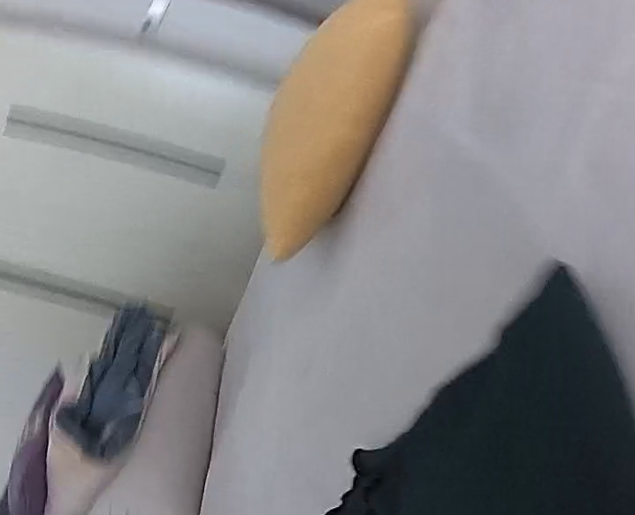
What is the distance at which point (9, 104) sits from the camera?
6.483 feet

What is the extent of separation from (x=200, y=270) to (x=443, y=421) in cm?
226.6

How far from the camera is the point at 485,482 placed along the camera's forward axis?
0.24 m

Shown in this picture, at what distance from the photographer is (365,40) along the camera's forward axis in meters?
0.67

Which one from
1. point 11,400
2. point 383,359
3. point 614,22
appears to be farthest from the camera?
point 11,400

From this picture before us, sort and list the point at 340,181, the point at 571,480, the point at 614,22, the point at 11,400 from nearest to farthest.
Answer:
the point at 571,480 → the point at 614,22 → the point at 340,181 → the point at 11,400

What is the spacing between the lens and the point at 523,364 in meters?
0.25

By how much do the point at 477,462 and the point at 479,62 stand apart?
1.183 ft

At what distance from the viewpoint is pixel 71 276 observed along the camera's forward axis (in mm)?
2414

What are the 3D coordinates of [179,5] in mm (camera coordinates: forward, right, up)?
(2290, -625, 1207)

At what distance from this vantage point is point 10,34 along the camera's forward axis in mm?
1834

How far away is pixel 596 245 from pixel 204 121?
209.2 cm

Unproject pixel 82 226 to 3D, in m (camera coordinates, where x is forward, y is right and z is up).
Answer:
(2.309, -1.046, 0.190)

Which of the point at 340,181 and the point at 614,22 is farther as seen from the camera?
the point at 340,181

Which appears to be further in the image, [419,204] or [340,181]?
[340,181]

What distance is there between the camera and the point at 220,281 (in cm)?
251.8

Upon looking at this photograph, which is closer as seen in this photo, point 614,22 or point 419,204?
point 614,22

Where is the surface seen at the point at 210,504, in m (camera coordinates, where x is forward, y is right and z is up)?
(1.044, -0.232, -0.509)

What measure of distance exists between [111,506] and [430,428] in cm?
121.6

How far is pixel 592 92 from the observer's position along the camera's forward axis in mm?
283

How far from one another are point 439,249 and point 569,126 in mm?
152

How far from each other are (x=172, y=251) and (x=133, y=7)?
47.06 inches

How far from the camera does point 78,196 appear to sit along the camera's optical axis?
2.24 metres
